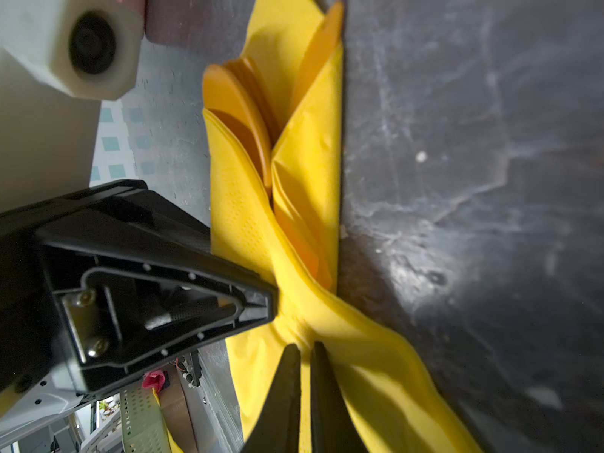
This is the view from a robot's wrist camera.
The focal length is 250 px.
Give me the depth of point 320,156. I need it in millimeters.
about 71mm
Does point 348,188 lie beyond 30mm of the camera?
yes
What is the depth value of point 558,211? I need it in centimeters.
about 3.9cm
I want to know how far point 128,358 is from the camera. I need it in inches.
about 4.0in
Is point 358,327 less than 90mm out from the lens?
yes
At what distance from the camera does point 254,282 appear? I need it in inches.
about 3.9in
